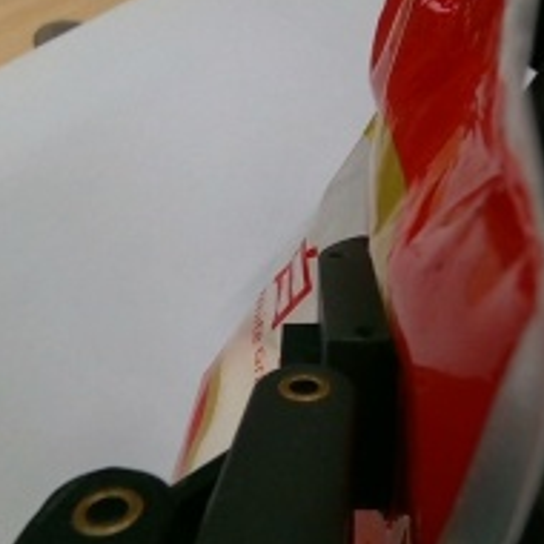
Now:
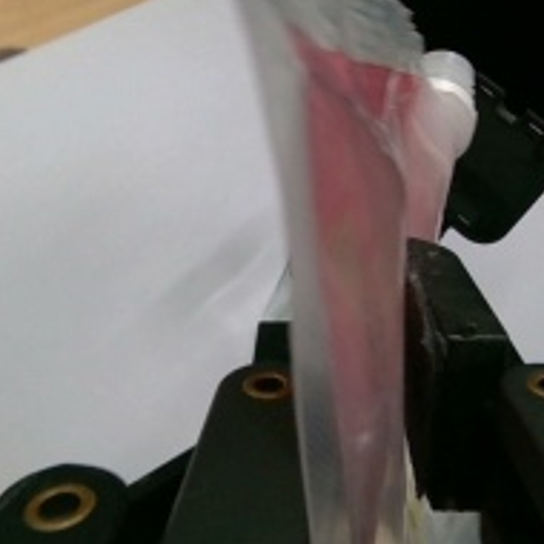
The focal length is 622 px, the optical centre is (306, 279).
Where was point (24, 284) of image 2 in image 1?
[99, 280]
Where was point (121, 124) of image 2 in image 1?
[185, 101]
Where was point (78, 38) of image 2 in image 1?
[133, 8]
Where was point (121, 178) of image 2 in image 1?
[190, 161]
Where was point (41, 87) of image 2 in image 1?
[99, 63]
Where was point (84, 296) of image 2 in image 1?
[161, 291]
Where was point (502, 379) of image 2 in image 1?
on the gripper
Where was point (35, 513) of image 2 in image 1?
on the gripper
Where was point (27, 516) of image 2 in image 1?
on the gripper
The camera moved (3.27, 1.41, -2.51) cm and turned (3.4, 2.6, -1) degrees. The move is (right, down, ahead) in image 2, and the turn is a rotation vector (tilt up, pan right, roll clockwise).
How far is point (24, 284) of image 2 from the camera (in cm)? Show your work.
In image 1: (99, 280)
Lens distortion: small
Corrected for the turn = (99, 280) rotated by (-3.4, -2.6, 1) degrees = (66, 313)
Parallax in x = 66 − 24 = 42 px
Pixels from centre = 66 − 306 = -240 px
Depth = (focal length × move right − pixels from centre × move ahead) / parallax = (622 × 3.27 − (-240) × (-2.51)) / 42 = (2033.94 − 602.4) / 42 = 1431.54 / 42 = 34.1 cm
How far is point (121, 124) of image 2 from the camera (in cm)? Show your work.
In image 1: (185, 101)
Lens distortion: small
Corrected for the turn = (185, 101) rotated by (-3.4, -2.6, 1) degrees = (160, 136)
Parallax in x = 160 − 121 = 39 px
Pixels from centre = 160 − 306 = -146 px
Depth = (focal length × move right − pixels from centre × move ahead) / parallax = (622 × 3.27 − (-146) × (-2.51)) / 39 = (2033.94 − 366.46) / 39 = 1667.48 / 39 = 42.8 cm
